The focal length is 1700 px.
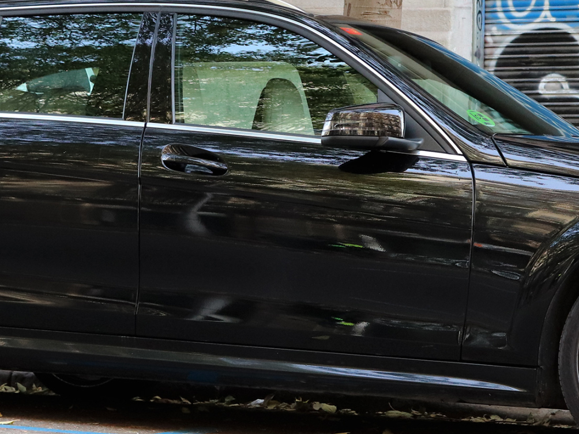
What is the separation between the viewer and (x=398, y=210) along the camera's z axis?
6160 millimetres

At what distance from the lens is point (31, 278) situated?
6836 millimetres

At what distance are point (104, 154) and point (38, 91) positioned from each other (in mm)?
505

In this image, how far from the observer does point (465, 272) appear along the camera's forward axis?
607cm

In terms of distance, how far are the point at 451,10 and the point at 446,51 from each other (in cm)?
643

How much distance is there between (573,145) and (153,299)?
172cm

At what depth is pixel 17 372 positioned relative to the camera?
864 cm

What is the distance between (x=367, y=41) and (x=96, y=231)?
4.23ft

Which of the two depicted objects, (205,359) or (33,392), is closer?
(205,359)

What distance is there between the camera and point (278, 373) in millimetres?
6392

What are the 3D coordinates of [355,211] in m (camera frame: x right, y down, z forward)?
(0.24, -0.02, 6.21)

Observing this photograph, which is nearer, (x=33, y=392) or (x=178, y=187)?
(x=178, y=187)

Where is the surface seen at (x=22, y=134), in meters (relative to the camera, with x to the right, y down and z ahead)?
(-1.07, -0.33, 6.88)

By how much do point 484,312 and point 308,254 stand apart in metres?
0.69

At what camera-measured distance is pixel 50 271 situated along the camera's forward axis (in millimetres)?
6790

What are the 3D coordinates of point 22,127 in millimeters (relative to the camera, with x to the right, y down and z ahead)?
(-1074, -363, 6901)

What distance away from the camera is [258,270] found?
6389mm

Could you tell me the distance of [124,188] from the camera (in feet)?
21.7

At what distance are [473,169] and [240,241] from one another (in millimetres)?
931

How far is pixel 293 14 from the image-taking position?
21.9ft
